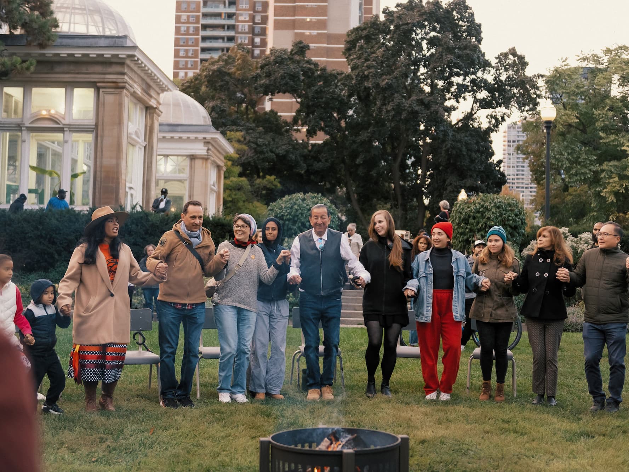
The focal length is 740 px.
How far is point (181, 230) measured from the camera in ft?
28.1

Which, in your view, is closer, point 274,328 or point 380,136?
point 274,328

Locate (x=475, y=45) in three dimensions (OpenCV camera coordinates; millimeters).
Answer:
(9035, -10679, 41440)

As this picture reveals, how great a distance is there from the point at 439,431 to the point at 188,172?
2901cm

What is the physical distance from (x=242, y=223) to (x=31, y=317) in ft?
8.74

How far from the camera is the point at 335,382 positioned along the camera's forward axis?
9.97m

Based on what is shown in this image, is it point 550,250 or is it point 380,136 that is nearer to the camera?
point 550,250

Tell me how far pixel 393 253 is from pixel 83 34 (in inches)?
798

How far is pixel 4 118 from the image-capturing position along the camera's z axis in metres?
25.3

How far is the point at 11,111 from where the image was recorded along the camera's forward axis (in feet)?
83.3

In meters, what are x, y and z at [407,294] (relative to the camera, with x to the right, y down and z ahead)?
(1.11, 0.70, 8.87)

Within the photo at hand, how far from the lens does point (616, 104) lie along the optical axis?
139 feet

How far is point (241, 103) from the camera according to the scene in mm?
52093

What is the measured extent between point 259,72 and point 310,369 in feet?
124

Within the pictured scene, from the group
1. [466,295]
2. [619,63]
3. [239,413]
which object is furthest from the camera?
[619,63]

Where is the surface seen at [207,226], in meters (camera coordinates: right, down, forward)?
(-3.79, -0.34, 26.14)

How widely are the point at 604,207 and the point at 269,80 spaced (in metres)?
20.7

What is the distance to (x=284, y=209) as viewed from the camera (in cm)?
2073

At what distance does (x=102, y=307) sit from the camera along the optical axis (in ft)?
25.3

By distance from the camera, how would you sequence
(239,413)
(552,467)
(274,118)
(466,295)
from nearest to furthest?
(552,467)
(239,413)
(466,295)
(274,118)

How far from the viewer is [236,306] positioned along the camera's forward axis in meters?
8.82

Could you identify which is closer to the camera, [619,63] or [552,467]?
[552,467]

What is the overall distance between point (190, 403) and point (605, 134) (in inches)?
1564
